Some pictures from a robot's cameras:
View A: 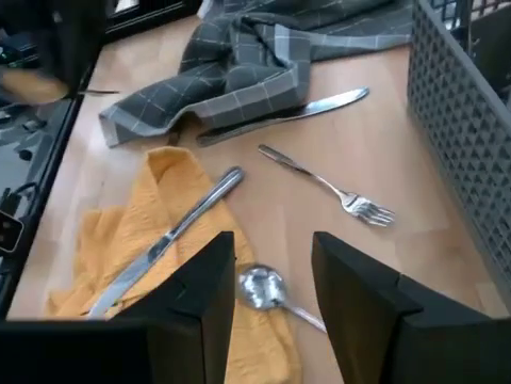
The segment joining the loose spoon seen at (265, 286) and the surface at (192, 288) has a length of 247mm.
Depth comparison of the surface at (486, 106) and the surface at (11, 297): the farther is the surface at (11, 297).
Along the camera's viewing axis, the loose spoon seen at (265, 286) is 305mm out.
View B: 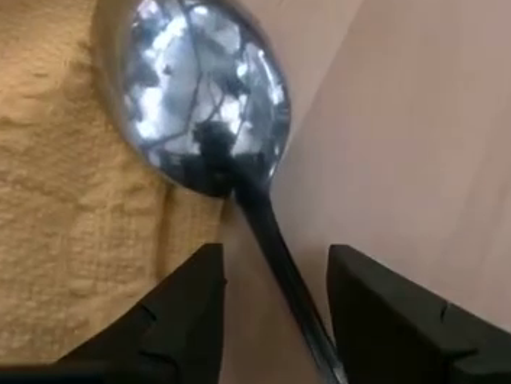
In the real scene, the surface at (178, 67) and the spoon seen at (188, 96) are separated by 7mm, point to point.
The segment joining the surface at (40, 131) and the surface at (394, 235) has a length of 87mm.
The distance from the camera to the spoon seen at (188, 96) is 101mm.
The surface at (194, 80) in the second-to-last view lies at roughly 461mm from the camera.
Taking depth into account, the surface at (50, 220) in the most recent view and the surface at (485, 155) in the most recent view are 108mm apart.
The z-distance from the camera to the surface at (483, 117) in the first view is 220mm.
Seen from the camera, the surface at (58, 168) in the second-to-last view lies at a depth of 506mm.
